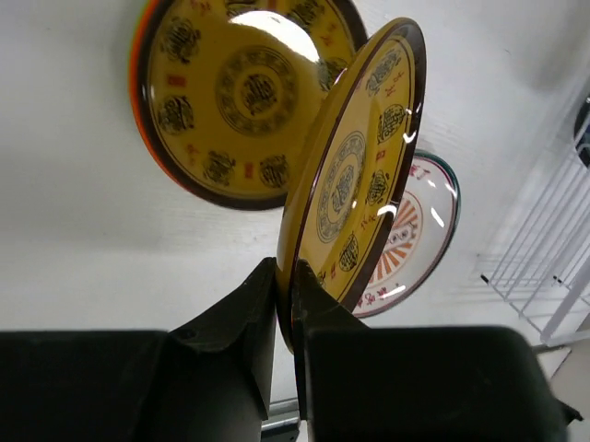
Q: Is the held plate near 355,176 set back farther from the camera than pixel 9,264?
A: no
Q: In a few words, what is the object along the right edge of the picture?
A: A white wire rack
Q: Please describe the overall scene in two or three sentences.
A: A dark gripper holds a yellow, dark-rimmed plate decorated with black and red designs above a pale surface. A similar yellow plate lies at the upper left, and a white dish with a red pattern and a dark rim is partly hidden behind the held plate. A white wire rack stands at the right.
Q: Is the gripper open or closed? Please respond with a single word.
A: Closed
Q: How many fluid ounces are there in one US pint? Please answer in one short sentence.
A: There are 16 US fluid ounces in one US pint.
